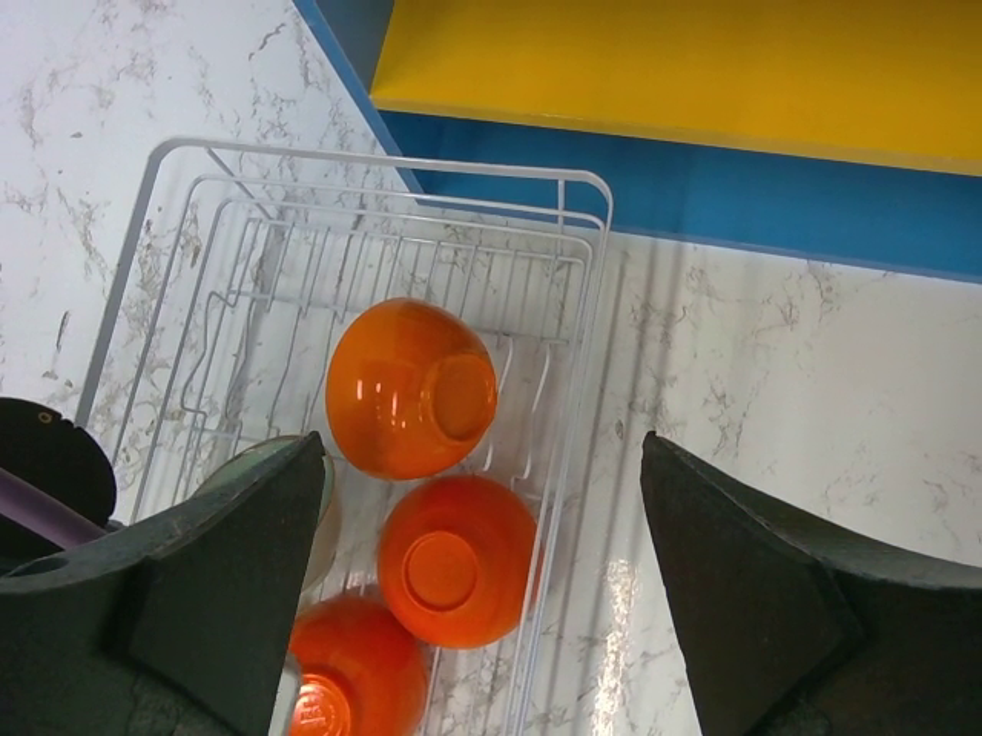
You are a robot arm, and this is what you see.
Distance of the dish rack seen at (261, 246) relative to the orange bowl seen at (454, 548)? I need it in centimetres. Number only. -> 30.8
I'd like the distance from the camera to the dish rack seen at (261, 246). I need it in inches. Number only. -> 19.7
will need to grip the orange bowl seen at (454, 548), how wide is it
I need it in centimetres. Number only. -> 9.3
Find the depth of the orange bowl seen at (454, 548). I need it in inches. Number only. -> 13.7
